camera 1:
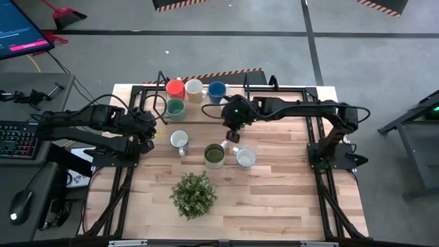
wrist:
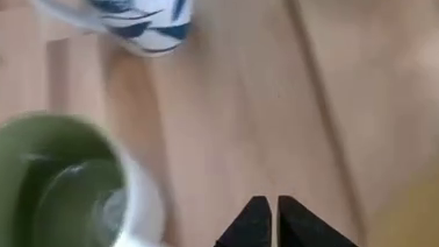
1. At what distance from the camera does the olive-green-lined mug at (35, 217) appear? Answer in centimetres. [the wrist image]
26.5 centimetres.
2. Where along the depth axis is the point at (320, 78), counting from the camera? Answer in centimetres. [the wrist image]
26.3 centimetres.
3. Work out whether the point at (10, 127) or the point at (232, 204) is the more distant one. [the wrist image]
The point at (232, 204).
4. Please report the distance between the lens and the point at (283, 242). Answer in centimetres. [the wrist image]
8.8 centimetres.
